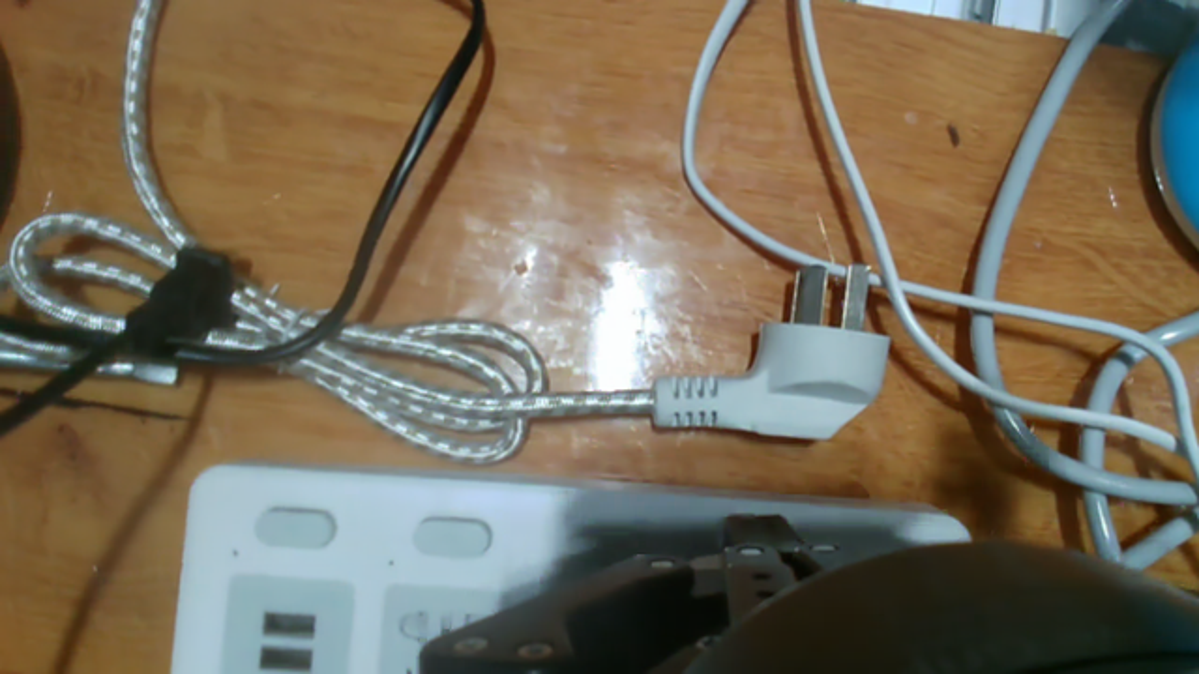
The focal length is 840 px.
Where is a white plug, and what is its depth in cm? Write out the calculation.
Pixel: (810, 384)
Edges: (759, 343), (831, 437)
Size in pixels = √((831 - 759)² + (437 - 343)²) = 118 px
Real size ≈ 3.3 cm
Depth = focal length · real size / size in pixels = 840 · 3.3 / 118 = 23.5 cm
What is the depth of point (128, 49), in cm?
27.1
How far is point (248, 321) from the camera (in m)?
0.26
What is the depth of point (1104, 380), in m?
0.25
